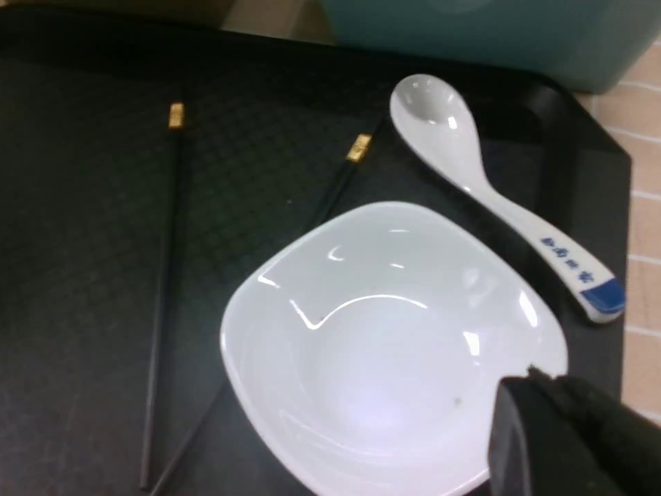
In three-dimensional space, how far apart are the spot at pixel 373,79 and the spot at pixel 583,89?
approximately 11.9 centimetres
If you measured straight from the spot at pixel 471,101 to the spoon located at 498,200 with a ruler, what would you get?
approximately 8.2 centimetres
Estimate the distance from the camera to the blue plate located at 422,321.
not found
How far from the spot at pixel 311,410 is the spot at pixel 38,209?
approximately 18.8 centimetres
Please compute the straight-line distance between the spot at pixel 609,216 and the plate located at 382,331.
approximately 11.5 centimetres
